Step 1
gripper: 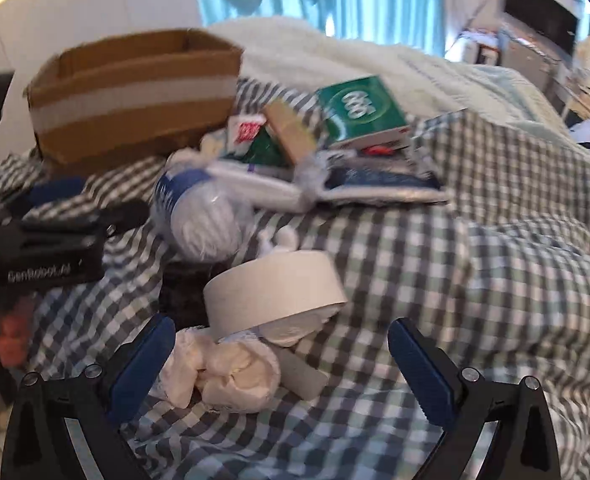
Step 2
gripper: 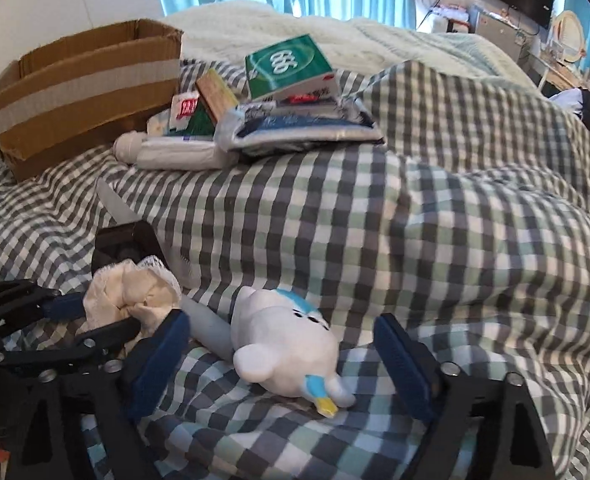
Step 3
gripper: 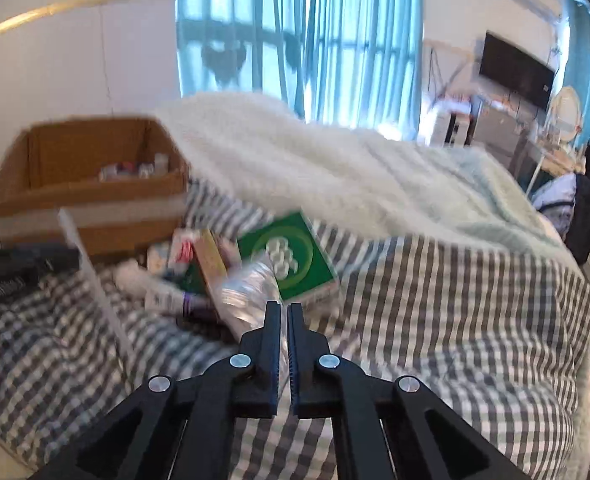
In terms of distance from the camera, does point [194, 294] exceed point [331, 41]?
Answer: No.
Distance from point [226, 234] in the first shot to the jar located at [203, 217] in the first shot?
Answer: Roughly 2.1 cm in a straight line.
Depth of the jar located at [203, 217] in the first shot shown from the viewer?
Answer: Around 17.5 cm.
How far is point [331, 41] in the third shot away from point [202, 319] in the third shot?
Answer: That's roughly 248.4 cm.
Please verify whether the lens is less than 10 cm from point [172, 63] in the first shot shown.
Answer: No.
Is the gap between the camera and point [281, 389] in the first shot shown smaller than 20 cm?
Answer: Yes.
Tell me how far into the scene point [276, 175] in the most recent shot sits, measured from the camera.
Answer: 44.0 cm, roughly.
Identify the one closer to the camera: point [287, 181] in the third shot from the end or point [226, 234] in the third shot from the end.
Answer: Point [226, 234] in the third shot from the end is the nearer one.
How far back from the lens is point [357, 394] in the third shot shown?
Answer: It's roughly 6.1 cm from the lens.
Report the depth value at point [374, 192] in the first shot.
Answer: Maybe 18.3 cm.
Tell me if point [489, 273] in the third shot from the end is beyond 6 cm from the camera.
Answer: Yes.
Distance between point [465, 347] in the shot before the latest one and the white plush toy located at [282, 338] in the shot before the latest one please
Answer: About 8.7 cm.
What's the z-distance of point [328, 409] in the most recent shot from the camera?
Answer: About 6.5 cm from the camera.
